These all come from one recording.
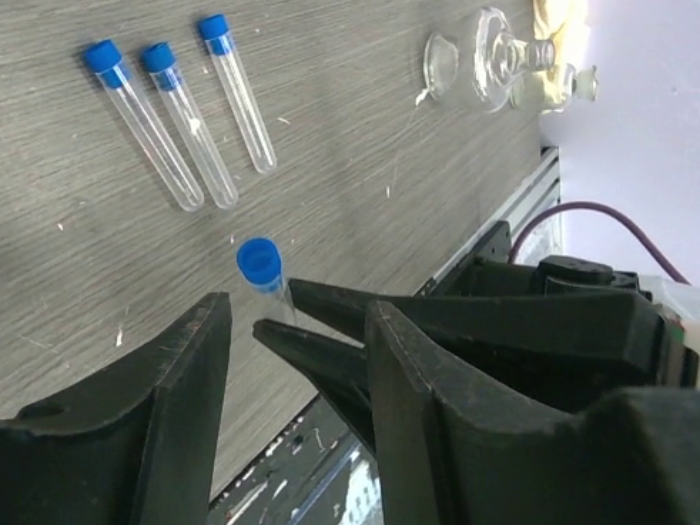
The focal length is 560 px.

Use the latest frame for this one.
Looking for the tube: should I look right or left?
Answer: left
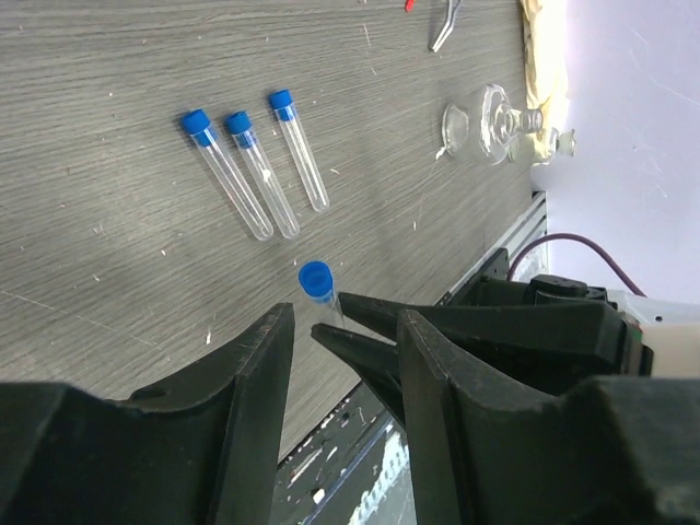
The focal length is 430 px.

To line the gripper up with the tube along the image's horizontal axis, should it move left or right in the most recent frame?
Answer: left
